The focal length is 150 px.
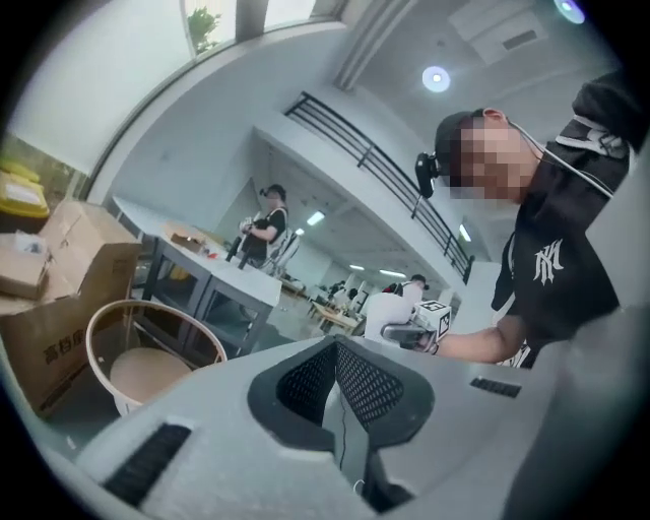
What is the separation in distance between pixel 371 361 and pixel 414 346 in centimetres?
30.6

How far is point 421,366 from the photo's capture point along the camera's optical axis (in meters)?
0.067

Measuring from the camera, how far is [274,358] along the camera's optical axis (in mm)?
82

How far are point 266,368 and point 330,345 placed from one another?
0.147 feet

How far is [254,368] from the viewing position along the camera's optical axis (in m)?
0.068

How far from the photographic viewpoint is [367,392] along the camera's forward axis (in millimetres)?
68

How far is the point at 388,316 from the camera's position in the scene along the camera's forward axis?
0.274 m

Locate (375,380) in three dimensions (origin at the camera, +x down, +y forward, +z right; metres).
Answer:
(0.062, 0.065, 0.024)

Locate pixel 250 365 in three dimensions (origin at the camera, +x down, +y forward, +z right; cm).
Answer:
(6.0, 7.1, -4.4)

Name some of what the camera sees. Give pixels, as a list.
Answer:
- round ceiling lamp (436, 78)

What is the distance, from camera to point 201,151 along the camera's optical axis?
1114 millimetres

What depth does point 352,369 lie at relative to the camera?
8.2cm

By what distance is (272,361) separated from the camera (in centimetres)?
7.8

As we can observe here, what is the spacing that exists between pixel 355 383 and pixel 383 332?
0.206 metres
